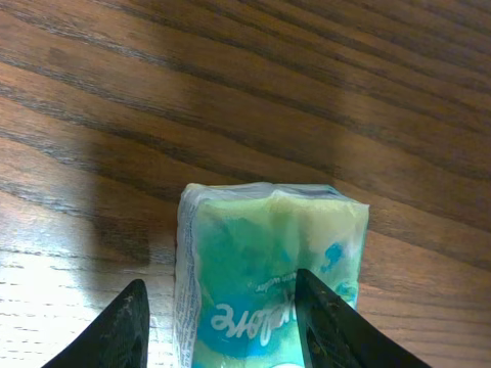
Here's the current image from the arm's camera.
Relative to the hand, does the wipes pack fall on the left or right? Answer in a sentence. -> From the hand's current position, the wipes pack is to the right.
